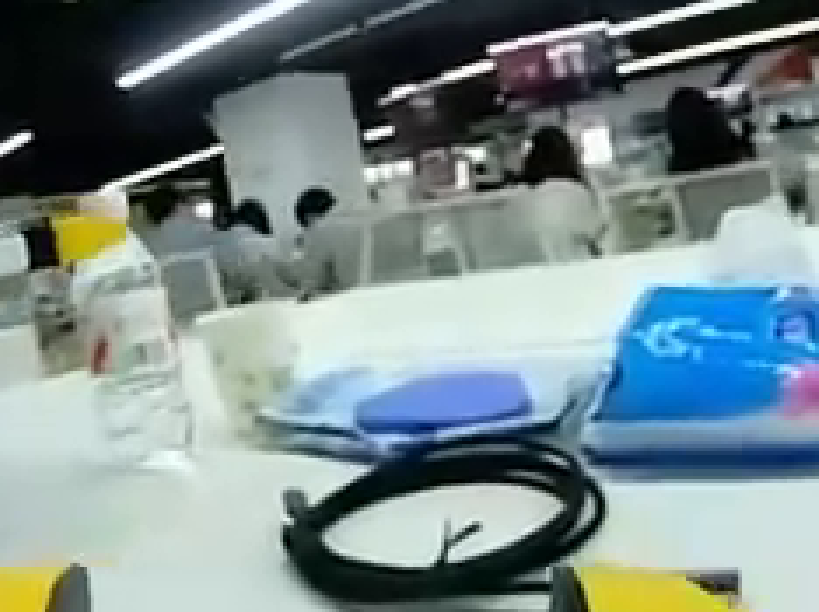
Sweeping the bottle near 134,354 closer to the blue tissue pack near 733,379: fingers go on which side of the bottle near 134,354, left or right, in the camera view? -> Left
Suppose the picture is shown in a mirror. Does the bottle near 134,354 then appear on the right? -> Yes
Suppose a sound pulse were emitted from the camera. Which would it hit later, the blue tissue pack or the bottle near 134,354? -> The bottle
